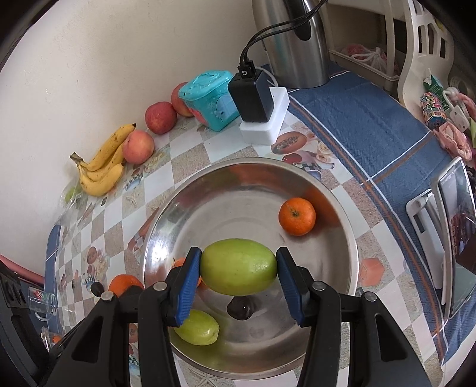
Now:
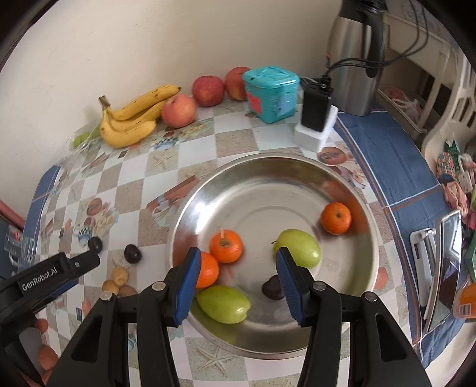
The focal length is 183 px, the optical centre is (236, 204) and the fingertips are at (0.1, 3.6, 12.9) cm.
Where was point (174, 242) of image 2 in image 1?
[145, 277]
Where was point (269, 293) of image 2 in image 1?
[234, 314]
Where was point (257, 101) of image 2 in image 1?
[198, 113]
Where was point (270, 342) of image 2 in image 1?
[255, 360]
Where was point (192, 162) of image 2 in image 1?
[155, 194]
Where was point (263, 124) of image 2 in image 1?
[214, 133]
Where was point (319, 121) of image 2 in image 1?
[259, 110]
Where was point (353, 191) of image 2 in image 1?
[310, 179]
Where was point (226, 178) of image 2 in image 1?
[180, 202]
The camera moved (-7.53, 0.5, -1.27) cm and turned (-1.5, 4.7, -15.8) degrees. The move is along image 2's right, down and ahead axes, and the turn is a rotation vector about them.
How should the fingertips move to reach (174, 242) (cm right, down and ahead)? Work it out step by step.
Same point in image 1: (145, 277)
Lens distortion: too large to triangulate
Estimated depth ≈ 19.4 cm
Right of the camera ≈ -7.0 cm
Down from the camera ≈ 4.2 cm
From the fingertips = (right, down, depth) − fingertips = (-7.0, 4.2, 19.4) − (0.1, 3.6, 12.9) = (-7.1, 0.6, 6.5) cm
Would closing now pinch that exact spot? no
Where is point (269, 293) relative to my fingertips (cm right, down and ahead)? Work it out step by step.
Same point in image 1: (234, 314)
Lens distortion: too large to triangulate
Estimated depth ≈ 16.5 cm
Right of the camera ≈ 3.2 cm
Down from the camera ≈ 8.8 cm
From the fingertips = (right, down, depth) − fingertips = (3.2, 8.8, 16.5) − (0.1, 3.6, 12.9) = (3.1, 5.2, 3.6) cm
Would closing now pinch that exact spot? no
